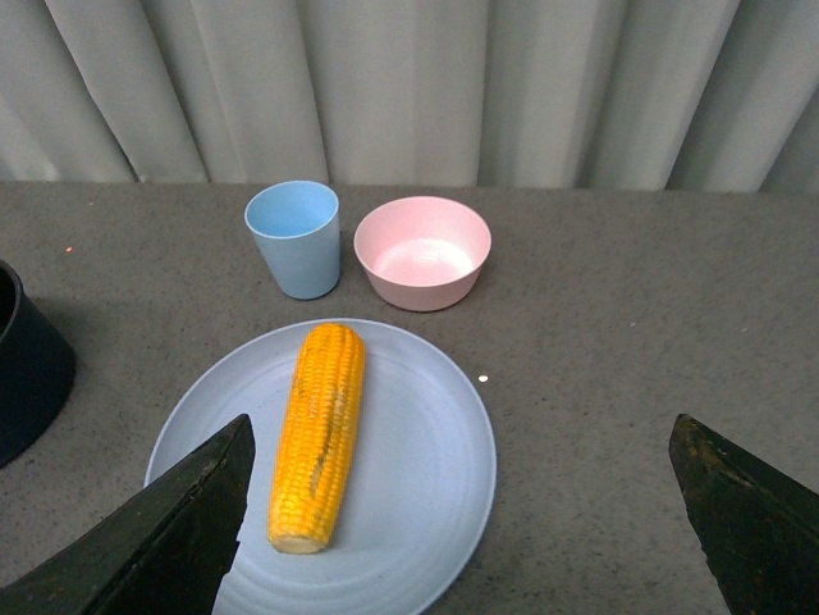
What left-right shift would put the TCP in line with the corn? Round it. 6 cm left
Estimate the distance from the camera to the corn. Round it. about 31 cm
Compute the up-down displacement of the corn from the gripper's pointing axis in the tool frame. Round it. 15 cm down
